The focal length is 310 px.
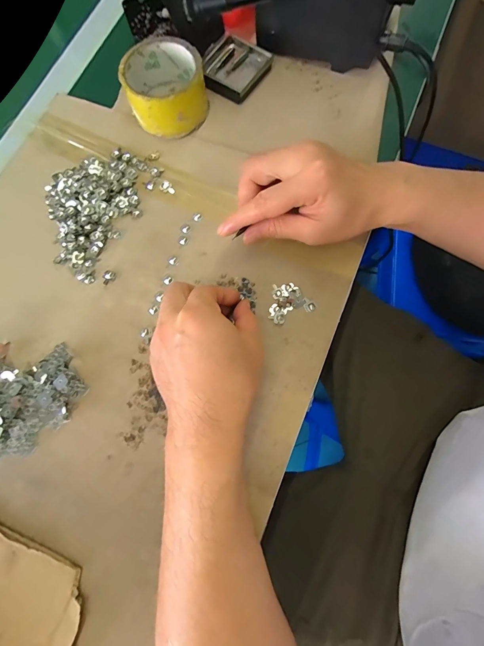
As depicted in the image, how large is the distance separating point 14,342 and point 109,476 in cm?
15.9

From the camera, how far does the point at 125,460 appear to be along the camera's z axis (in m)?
0.279

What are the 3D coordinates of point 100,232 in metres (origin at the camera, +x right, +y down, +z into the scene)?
(-0.148, -0.094, 0.325)

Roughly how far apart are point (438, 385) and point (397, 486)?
138 mm

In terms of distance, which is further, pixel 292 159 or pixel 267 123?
pixel 267 123

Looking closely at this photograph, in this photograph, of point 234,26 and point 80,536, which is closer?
point 80,536

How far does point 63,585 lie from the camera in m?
0.249

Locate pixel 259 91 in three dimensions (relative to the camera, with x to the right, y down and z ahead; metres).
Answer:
(0.021, -0.277, 0.373)

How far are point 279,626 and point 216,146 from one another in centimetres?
43.2

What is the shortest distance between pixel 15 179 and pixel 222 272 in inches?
10.34

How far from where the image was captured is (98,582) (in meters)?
0.256

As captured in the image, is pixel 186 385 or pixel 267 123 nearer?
pixel 186 385

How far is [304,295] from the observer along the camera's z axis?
30.7 centimetres

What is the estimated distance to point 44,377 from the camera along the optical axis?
289mm

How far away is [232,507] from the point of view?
7.88 inches

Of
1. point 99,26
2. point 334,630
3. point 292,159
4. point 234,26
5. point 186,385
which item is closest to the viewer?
point 186,385

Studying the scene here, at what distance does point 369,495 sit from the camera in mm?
396

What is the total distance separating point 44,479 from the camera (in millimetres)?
275

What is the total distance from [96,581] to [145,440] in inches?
4.50

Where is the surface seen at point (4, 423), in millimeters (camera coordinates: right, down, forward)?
(-213, 90, 279)

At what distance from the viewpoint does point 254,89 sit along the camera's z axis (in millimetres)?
375

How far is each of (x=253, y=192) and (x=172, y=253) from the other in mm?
104

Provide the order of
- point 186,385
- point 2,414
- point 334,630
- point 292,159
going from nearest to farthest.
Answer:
point 186,385, point 292,159, point 2,414, point 334,630
